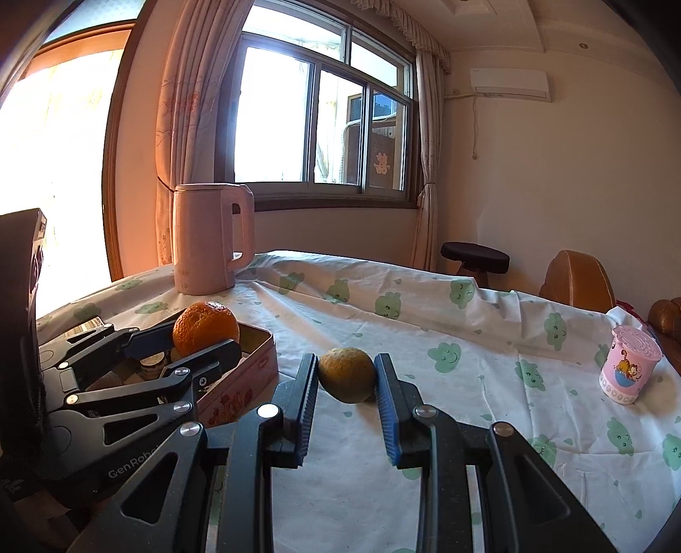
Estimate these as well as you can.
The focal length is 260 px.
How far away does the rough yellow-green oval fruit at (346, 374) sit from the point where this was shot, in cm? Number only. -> 10.5
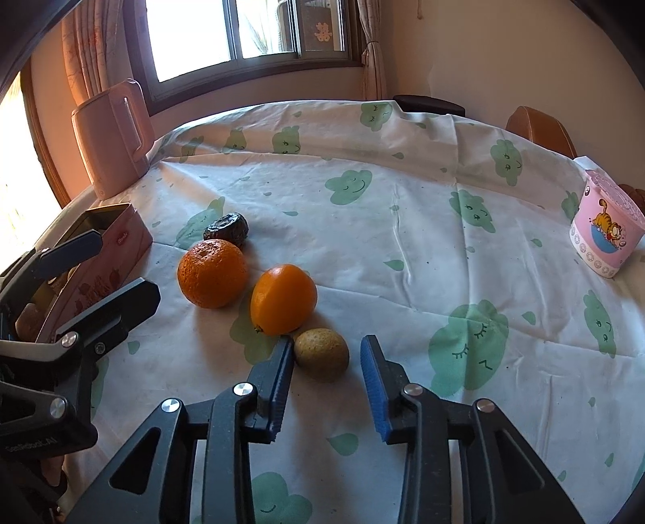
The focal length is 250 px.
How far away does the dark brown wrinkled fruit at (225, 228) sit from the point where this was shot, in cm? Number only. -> 17.0
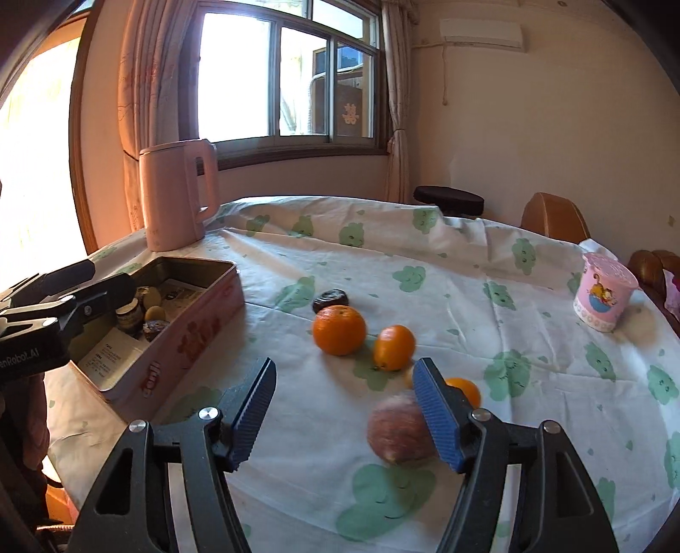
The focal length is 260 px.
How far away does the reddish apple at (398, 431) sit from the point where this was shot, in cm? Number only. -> 12.1
